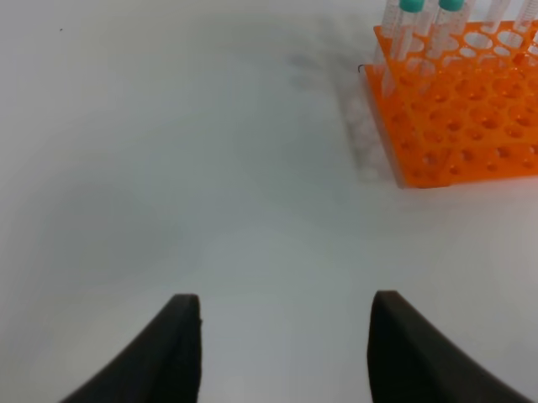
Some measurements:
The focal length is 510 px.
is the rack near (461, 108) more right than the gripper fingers yes
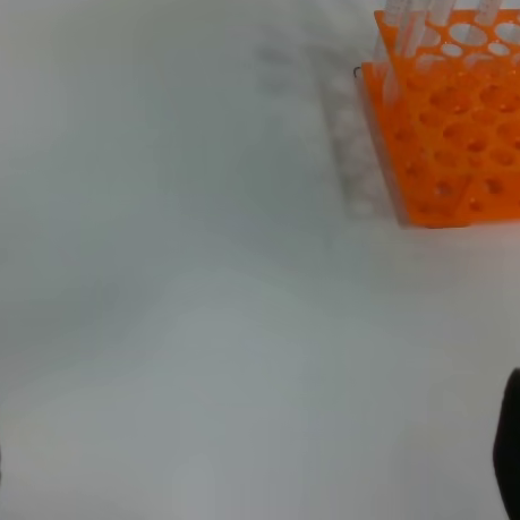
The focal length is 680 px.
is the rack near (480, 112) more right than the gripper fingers yes
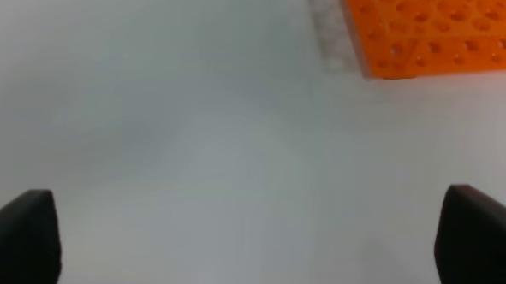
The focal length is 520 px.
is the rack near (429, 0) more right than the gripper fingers yes
